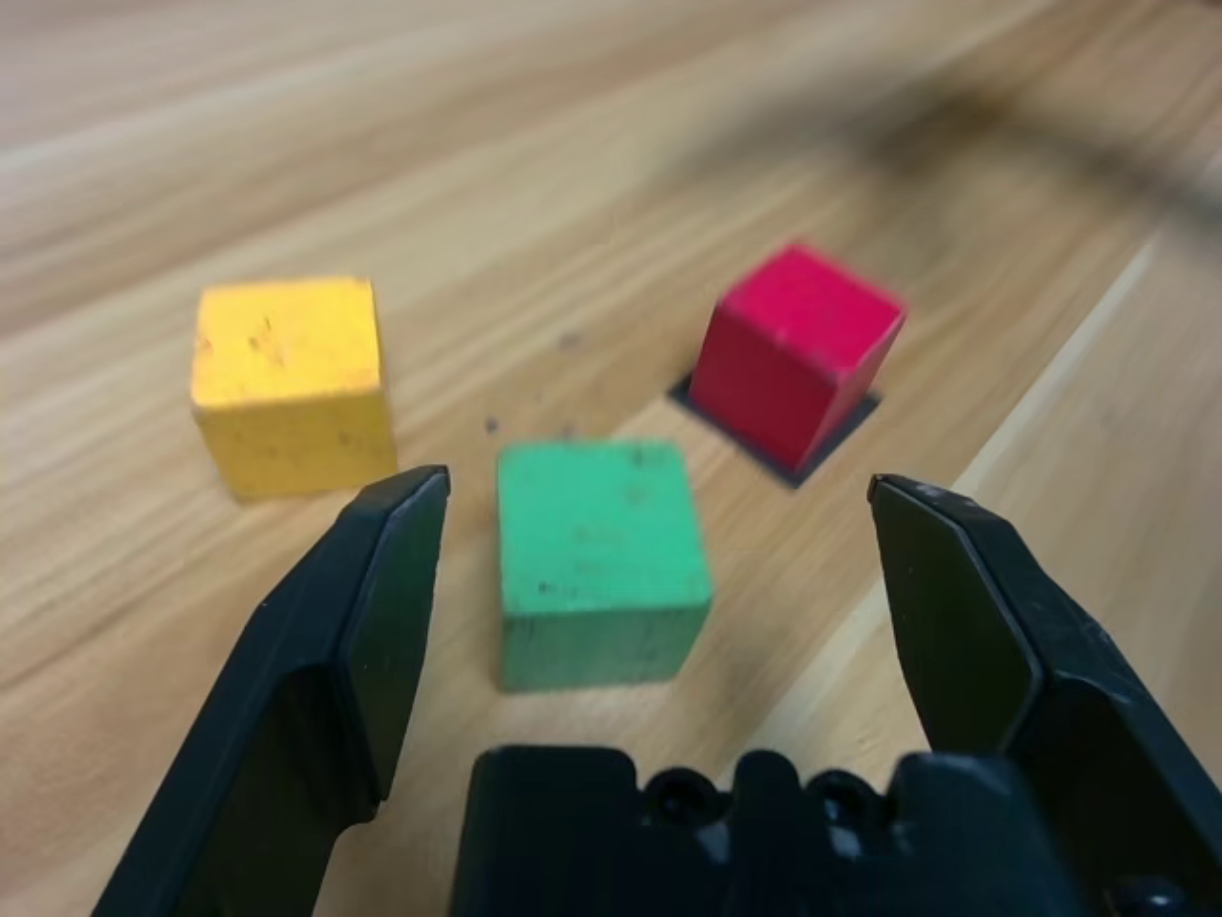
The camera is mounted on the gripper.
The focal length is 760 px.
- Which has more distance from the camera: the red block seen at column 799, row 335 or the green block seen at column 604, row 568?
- the red block
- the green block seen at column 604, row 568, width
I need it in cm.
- ~3.8 centimetres
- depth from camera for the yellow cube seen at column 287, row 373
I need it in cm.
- ~16.1 centimetres
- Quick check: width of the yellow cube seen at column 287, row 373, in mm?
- ~38 millimetres
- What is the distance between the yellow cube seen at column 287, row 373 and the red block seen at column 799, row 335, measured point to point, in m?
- ~0.121 metres
